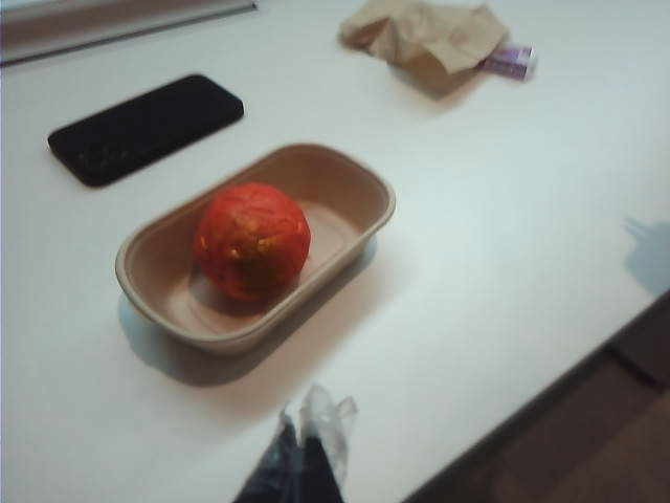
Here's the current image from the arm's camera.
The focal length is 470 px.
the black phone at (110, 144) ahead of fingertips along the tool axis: 13.5 inches
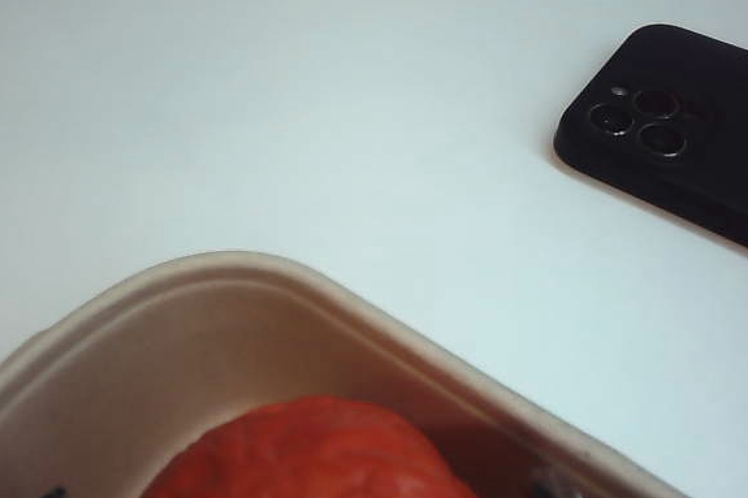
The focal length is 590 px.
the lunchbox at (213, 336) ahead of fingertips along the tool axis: 2.1 inches
